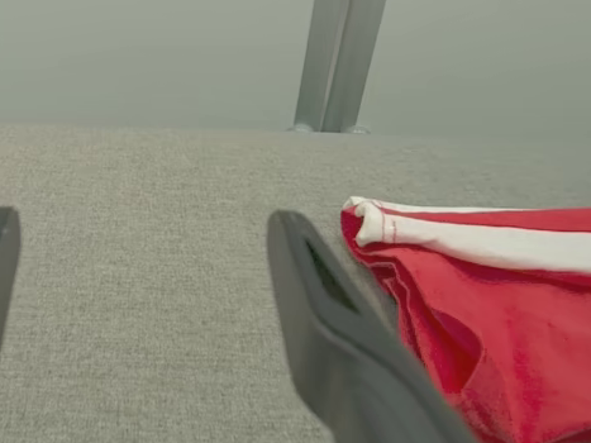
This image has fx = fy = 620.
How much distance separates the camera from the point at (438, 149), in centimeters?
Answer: Depth: 46.8 cm.
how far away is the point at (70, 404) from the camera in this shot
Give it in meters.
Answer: About 0.223 m.
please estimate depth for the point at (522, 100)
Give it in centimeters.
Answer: Estimated at 82.9 cm.
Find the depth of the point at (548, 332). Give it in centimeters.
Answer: Maybe 28.0 cm.
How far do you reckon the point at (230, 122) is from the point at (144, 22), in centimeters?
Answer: About 16.4 cm.
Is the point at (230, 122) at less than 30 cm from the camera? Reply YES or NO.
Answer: NO
